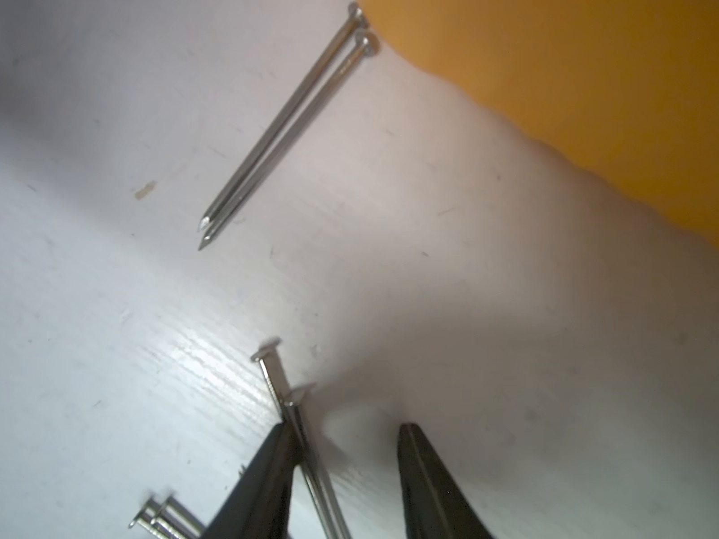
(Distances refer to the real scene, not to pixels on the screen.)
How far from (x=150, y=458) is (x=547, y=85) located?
158mm

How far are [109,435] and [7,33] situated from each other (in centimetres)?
11.3

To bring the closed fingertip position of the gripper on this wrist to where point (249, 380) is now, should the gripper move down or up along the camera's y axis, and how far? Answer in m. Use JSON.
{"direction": "up", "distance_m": 0.018}

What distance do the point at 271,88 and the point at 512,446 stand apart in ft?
0.408

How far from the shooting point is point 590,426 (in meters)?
0.099

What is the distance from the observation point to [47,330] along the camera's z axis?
0.289ft

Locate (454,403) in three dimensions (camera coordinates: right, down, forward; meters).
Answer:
(0.029, 0.039, 0.096)

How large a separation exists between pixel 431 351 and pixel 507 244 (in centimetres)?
3.7

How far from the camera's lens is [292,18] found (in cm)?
8.2

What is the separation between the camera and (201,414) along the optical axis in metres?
0.093

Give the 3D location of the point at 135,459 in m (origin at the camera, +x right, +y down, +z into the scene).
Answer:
(-0.072, 0.057, 0.094)

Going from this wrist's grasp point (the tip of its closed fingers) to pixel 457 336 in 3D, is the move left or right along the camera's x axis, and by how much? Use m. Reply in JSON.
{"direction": "right", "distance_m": 0.034}

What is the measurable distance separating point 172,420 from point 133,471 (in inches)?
0.83

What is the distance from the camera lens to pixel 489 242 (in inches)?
3.59

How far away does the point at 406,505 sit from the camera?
3.60 inches

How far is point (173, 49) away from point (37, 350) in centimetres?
9.4

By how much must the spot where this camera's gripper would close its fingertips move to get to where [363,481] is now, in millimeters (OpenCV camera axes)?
(5, 14, 2)

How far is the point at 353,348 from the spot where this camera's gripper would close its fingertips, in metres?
0.027

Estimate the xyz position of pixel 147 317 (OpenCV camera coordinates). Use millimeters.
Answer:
(-65, 14, 89)

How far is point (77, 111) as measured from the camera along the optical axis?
8.2cm

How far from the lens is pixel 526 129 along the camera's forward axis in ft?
0.288

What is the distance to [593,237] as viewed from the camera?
92mm
